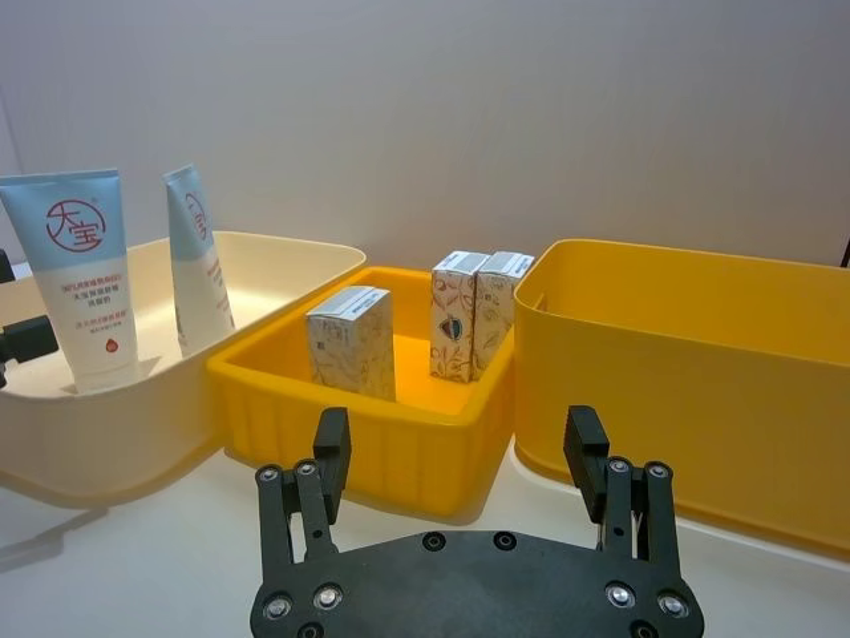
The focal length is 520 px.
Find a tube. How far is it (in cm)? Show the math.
Pixel: (202, 305)
Edges: (171, 264), (216, 254)
Size in pixels = √((216 - 171)² + (264 - 254)²) = 46 px
Actual size ≈ 3.7 cm
Distance from the camera = focal length × actual size / size in pixels = 520 × 3.7 / 46 = 41.8 cm
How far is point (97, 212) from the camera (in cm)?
38.8
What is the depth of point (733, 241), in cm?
42.9
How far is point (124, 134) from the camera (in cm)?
63.5
